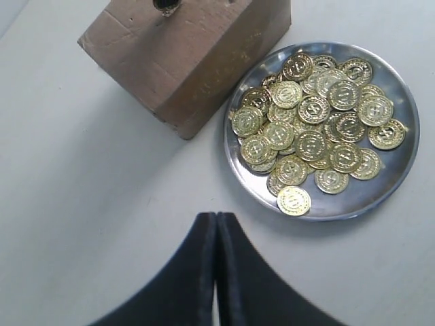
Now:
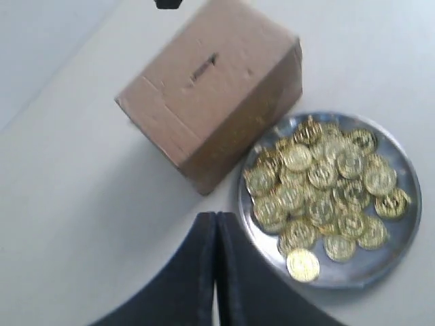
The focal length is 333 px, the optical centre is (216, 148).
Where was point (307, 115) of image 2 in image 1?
[297, 46]
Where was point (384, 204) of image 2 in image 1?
[379, 134]
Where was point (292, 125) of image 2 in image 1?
[281, 59]
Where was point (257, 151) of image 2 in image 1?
[242, 90]
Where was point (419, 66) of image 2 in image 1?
out of view
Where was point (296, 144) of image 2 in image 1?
[284, 79]
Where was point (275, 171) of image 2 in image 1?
[263, 109]
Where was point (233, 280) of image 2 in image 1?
on the gripper
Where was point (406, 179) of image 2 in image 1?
[404, 108]
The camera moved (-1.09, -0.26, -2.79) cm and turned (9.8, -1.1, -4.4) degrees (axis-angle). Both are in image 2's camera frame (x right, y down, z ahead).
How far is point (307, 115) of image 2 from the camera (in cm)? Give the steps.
In image 1: (297, 46)
Lens distortion: small
With the camera's turn undone = (297, 46) rotated by (-9.8, 1.1, 4.4) degrees = (306, 112)
Disparity in y = 112 - 115 = -3 px, too small to triangulate
Estimated depth ≈ 43.8 cm
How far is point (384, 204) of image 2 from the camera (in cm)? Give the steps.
In image 1: (379, 134)
Lens distortion: small
With the camera's turn undone = (379, 134) rotated by (-9.8, 1.1, 4.4) degrees = (387, 204)
Disparity in x = 387 - 384 = 3 px, too small to triangulate
Estimated depth ≈ 38.0 cm
